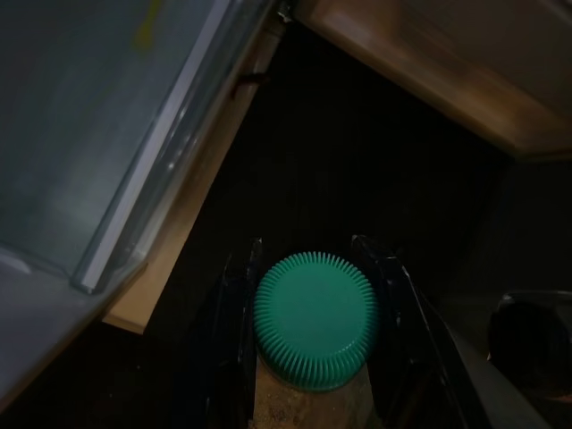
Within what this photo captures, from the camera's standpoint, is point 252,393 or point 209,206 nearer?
point 252,393

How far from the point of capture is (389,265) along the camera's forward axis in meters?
0.085

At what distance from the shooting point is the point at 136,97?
1.427 ft

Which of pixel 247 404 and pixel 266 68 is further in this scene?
pixel 266 68

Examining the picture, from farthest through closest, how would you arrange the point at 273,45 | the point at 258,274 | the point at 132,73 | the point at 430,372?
the point at 273,45 → the point at 132,73 → the point at 258,274 → the point at 430,372

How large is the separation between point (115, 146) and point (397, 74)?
17.02 inches

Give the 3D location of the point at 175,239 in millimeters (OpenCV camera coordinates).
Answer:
(-189, 44, 606)

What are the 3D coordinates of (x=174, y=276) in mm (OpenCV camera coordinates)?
(-194, 107, 618)

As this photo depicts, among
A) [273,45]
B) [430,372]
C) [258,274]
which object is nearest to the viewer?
[430,372]

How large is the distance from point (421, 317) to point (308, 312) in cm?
2.3

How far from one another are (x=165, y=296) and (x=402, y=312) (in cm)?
59.9

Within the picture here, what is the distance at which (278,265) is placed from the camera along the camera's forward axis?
0.272 feet

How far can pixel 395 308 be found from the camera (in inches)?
2.91

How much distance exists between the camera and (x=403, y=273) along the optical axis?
0.272 ft

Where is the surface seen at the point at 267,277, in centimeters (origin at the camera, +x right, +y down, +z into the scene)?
(-0.5, 1.4, 8.2)

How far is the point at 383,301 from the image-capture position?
7.8cm

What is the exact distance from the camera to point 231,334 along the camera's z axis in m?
0.068

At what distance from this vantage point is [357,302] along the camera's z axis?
7.7 centimetres

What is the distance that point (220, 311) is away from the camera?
0.073 m

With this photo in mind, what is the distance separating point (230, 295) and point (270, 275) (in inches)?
0.39

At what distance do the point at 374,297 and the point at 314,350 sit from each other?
19 millimetres
